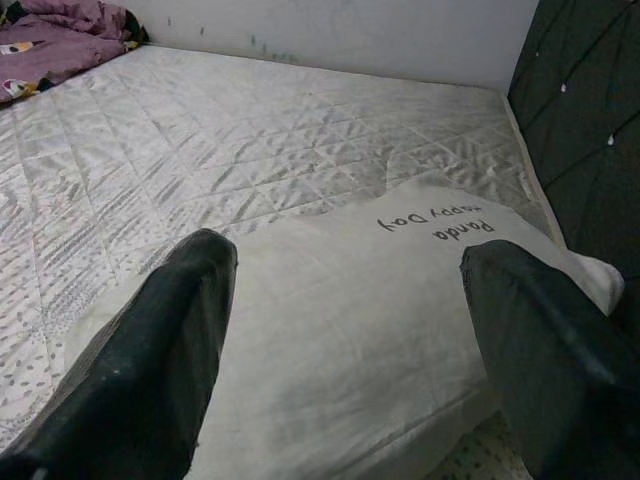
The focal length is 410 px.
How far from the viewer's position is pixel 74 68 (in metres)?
1.18

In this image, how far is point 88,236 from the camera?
66.0 centimetres

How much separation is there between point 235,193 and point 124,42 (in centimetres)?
94.4

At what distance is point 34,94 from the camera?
1.08m

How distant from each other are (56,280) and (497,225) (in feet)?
1.99

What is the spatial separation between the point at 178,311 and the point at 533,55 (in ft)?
4.00

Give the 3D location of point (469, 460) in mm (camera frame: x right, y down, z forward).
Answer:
(154, 234, 423)

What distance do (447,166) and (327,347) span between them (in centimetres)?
66.7

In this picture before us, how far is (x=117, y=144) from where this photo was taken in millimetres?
890

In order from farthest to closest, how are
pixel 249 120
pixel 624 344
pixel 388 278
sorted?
pixel 249 120 → pixel 388 278 → pixel 624 344

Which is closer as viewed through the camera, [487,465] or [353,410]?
[353,410]

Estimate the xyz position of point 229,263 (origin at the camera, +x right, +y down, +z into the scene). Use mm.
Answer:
(-21, 6, 92)

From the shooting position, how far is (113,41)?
131.7 centimetres

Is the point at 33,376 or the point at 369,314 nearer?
the point at 369,314

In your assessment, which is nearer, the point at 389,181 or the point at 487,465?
the point at 487,465

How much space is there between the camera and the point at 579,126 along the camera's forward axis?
721 millimetres

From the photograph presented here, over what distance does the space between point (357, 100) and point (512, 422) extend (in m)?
1.14

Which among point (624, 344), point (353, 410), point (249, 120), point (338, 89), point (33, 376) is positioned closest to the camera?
point (624, 344)

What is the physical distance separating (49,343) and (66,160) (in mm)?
472

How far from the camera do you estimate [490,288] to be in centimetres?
9.1

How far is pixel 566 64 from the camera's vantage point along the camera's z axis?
826mm

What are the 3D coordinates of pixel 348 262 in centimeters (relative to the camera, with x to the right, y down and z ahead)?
(2.7, 2.7, 40.8)

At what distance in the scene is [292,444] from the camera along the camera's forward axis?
0.29 meters
